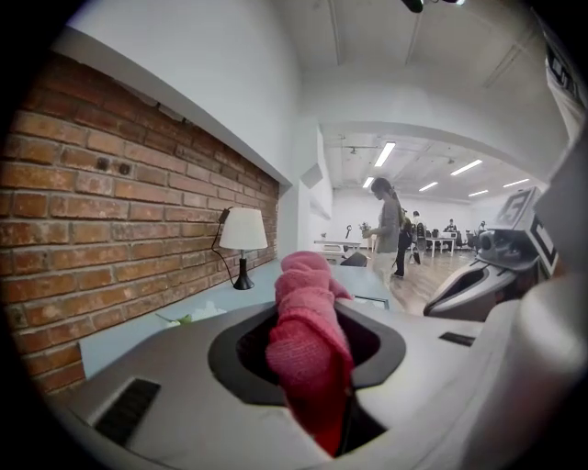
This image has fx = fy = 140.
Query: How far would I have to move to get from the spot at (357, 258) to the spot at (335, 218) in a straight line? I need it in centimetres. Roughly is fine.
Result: 385 cm
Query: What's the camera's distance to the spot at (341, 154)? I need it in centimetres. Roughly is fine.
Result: 332 cm
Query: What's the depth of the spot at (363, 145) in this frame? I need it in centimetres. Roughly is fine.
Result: 278 cm
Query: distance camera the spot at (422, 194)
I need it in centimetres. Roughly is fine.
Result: 416 cm
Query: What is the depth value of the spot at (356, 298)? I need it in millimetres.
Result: 501 mm
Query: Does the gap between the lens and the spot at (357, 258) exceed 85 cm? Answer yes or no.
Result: yes
